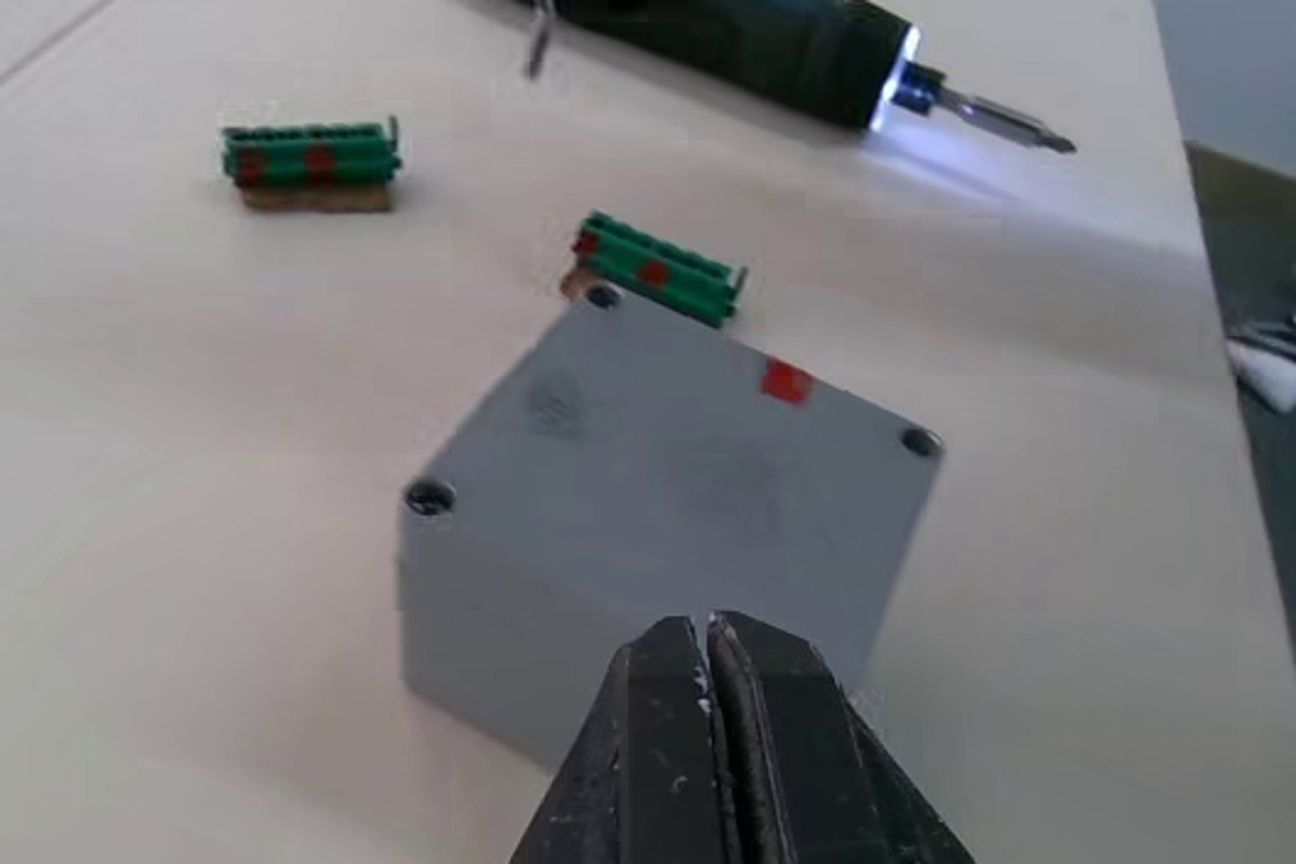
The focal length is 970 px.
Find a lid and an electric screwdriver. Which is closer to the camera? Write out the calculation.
Lid: pixel (713, 452), depth ≈ 15.6 cm
Electric screwdriver: pixel (769, 20), depth ≈ 30.2 cm
Depths: 15.6 < 30.2
Closer to the camera: lid
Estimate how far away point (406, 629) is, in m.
0.156
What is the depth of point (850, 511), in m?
0.154
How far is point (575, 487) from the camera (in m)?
0.146
